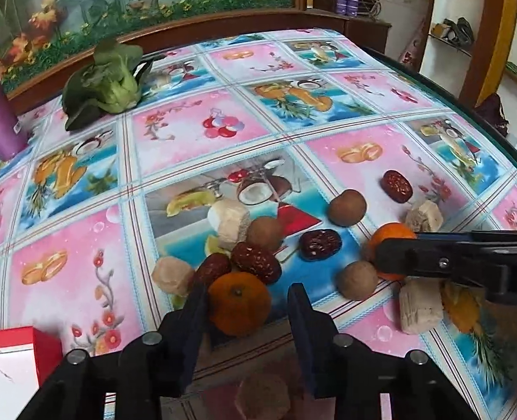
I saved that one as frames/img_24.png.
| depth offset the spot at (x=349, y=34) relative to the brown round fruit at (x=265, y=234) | 97.0 cm |
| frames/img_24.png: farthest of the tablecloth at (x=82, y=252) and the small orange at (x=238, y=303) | the tablecloth |
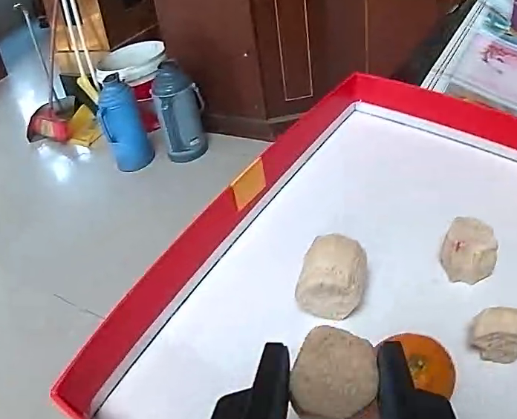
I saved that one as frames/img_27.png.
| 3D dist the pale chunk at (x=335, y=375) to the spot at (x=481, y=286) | 11.4 cm |
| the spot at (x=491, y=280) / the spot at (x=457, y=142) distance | 11.3 cm |
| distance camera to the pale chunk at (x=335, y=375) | 10.5 cm |
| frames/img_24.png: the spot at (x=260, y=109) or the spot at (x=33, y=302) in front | the spot at (x=33, y=302) |
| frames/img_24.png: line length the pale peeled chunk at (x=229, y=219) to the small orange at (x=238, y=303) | 5.1 cm |
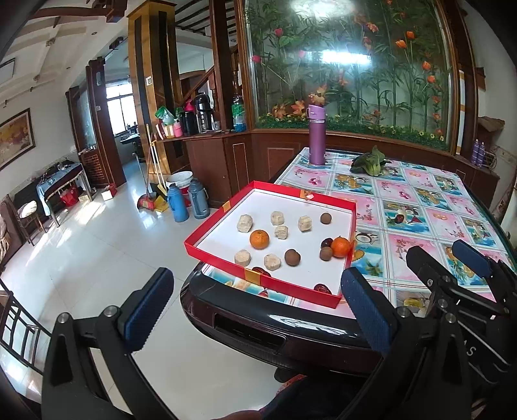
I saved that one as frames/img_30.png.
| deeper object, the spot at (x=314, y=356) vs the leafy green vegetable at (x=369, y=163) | the leafy green vegetable at (x=369, y=163) |
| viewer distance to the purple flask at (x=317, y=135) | 64.6 cm |
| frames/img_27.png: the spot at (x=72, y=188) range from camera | 167.1 cm |
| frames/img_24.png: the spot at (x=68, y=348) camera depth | 11.0 cm |
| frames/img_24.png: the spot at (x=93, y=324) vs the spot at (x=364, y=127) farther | the spot at (x=364, y=127) |
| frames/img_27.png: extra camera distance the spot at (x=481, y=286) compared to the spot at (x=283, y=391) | 8.5 cm |
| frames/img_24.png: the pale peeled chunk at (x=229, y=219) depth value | 14.6 cm |
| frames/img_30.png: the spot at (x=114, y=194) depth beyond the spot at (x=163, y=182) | 59.9 cm |
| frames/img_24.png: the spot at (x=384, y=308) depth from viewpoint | 13.1 cm |
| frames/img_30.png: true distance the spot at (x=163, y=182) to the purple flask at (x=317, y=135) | 182.8 cm |
